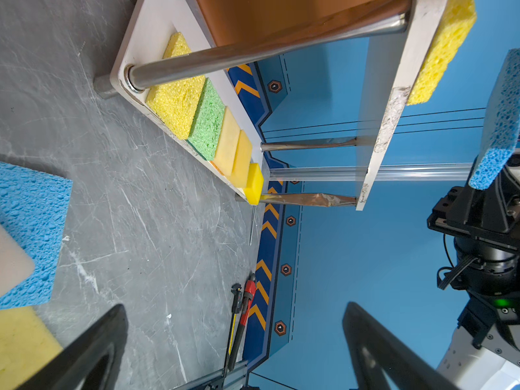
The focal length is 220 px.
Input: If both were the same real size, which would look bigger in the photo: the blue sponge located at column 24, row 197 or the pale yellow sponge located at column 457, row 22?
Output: the pale yellow sponge
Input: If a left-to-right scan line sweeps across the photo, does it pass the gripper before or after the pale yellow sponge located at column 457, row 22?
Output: before
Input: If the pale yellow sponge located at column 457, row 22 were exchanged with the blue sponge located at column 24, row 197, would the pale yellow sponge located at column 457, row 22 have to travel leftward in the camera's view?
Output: yes
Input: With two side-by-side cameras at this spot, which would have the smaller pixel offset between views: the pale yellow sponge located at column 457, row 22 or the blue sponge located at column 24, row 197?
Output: the blue sponge
